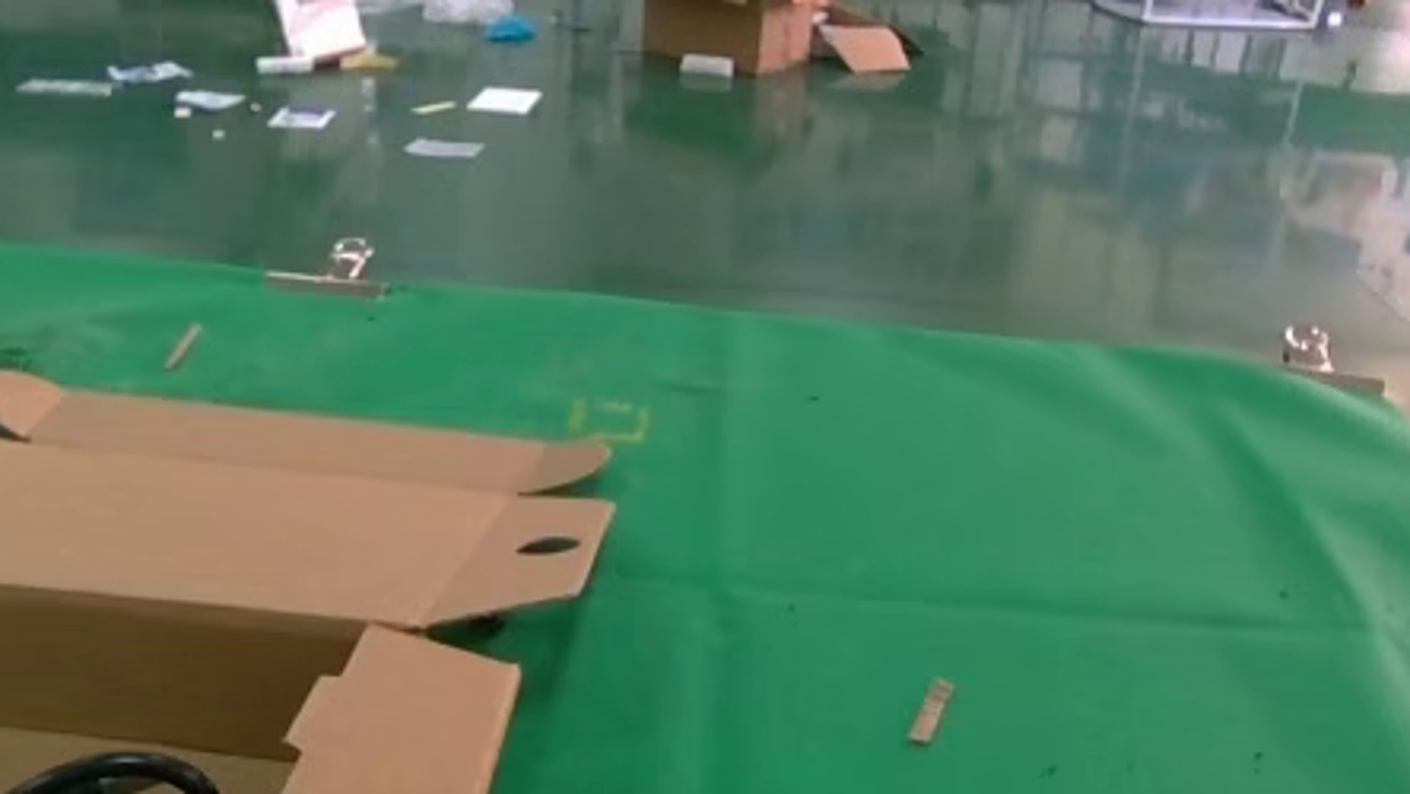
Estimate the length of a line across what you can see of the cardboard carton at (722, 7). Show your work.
True size ≈ 57.9 cm
Edges: (645, 1), (813, 15)
Size in pixels = sqrt((813 - 645)^2 + (15 - 1)^2) = 169 px
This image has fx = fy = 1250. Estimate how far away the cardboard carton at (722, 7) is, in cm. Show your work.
Depth = focal length * true size / size in pixels = 1250 * 57.9 / 169 = 428.3 cm
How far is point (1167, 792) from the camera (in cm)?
41.8
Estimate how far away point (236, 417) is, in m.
0.609
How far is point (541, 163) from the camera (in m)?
3.404
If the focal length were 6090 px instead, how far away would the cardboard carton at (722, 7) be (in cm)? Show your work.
Depth = focal length * true size / size in pixels = 6090 * 57.9 / 169 = 2086.5 cm
